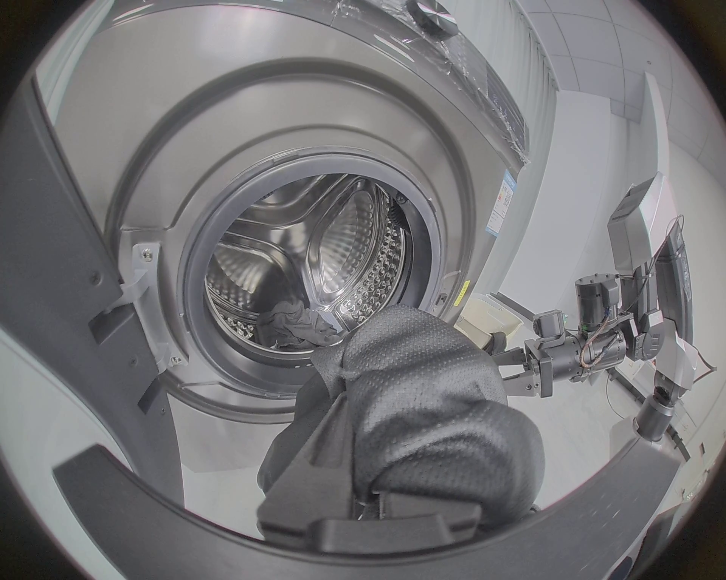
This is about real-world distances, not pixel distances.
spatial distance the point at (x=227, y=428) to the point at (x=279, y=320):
9.4 inches.
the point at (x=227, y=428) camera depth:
8.6 inches.
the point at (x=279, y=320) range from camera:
16.2 inches.
